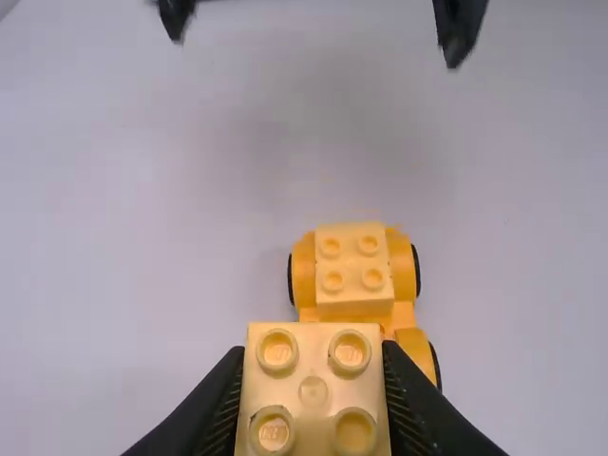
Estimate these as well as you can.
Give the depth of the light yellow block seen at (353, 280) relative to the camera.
15.4 cm

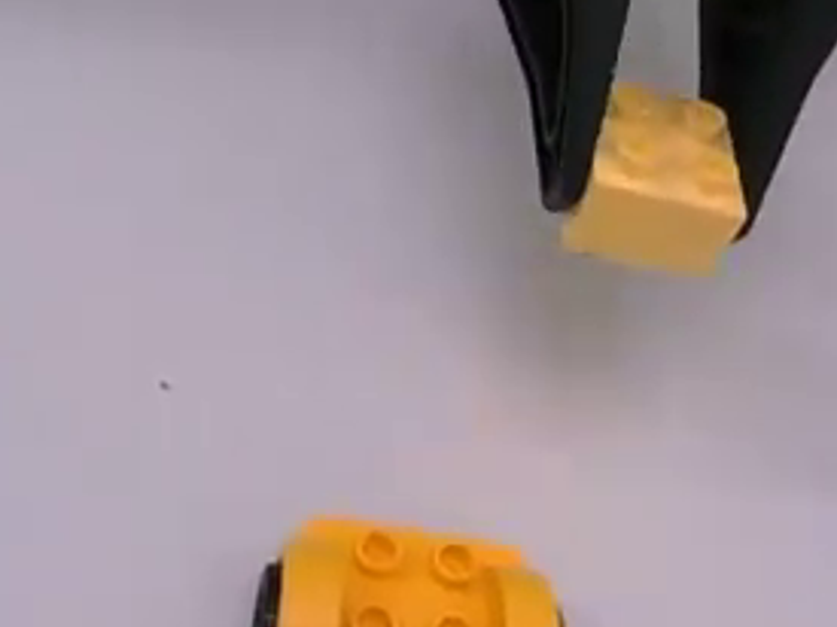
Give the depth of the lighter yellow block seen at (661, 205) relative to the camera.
23.2 cm

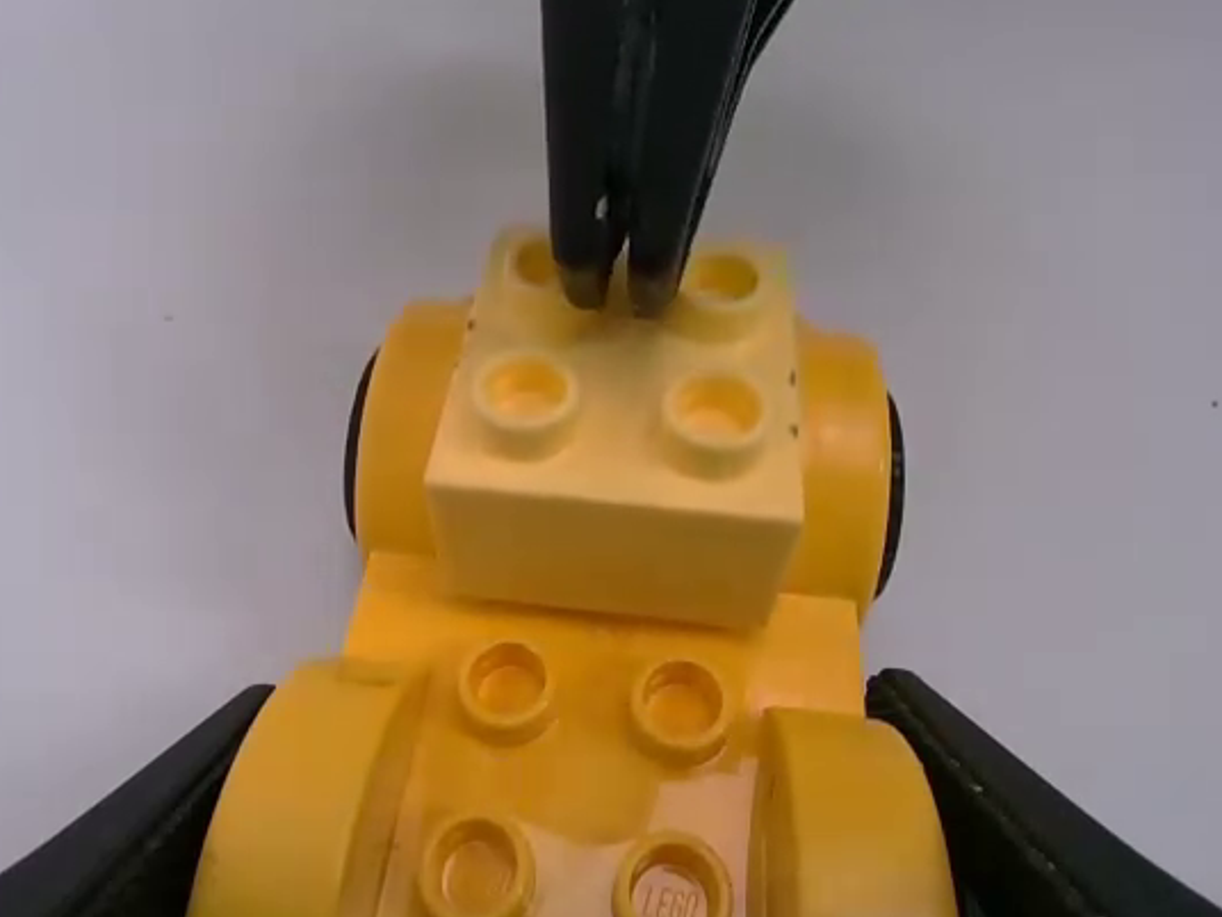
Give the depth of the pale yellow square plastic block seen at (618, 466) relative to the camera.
7.9 cm

